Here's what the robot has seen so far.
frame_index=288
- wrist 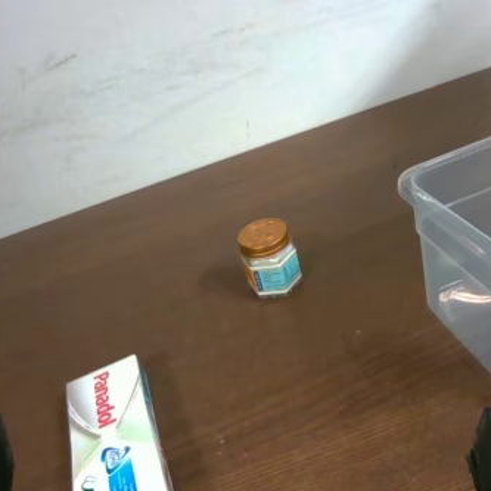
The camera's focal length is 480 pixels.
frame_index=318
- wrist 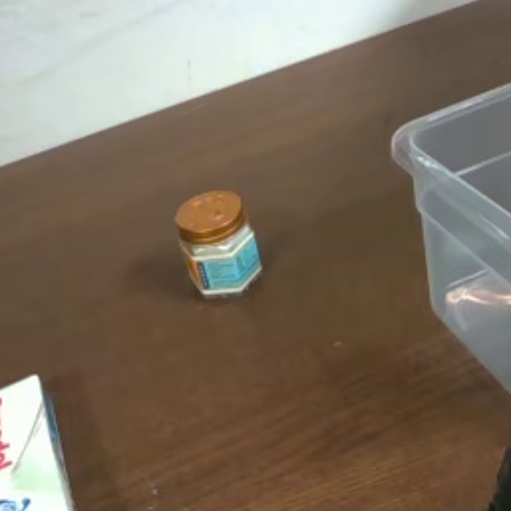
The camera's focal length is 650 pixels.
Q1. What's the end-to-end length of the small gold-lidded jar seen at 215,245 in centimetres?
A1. 6 cm

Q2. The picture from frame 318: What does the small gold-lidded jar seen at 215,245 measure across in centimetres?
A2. 4 cm

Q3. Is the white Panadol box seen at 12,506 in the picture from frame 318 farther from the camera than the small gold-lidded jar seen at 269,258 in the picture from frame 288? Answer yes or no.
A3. no

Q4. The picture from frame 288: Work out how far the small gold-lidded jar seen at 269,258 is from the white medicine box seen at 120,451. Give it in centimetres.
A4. 17 cm

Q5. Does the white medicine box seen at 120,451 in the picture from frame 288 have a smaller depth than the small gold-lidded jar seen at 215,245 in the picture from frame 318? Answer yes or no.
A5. yes

